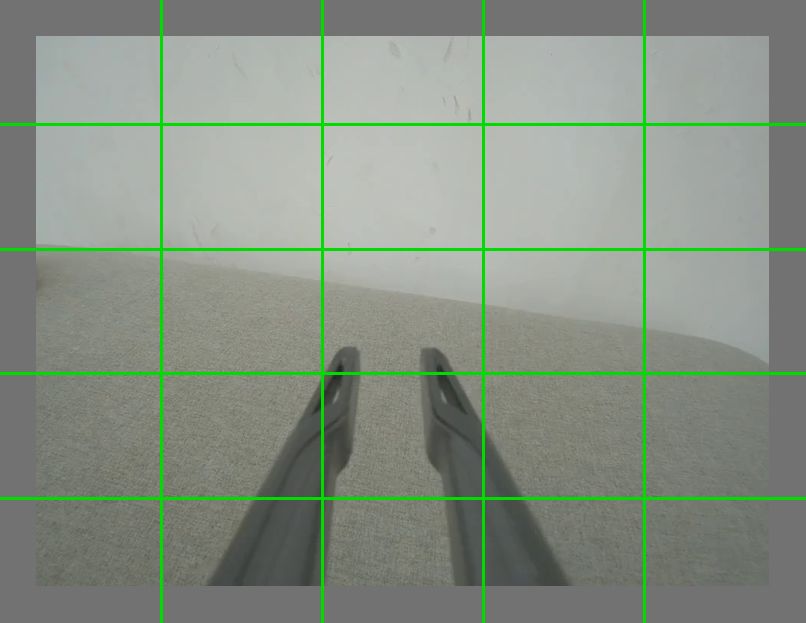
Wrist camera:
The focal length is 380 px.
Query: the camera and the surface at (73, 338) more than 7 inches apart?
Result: yes
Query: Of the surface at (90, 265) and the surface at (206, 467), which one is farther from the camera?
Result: the surface at (90, 265)
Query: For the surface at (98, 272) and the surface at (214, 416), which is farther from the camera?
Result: The more distant is the surface at (98, 272).
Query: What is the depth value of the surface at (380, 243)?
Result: It's about 22.4 inches away.
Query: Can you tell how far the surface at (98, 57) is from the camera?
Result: 19.7 inches, roughly.
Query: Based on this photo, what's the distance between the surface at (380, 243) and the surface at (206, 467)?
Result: It comes to 16.1 inches.
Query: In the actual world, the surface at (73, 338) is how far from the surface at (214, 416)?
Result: About 7.1 inches apart.
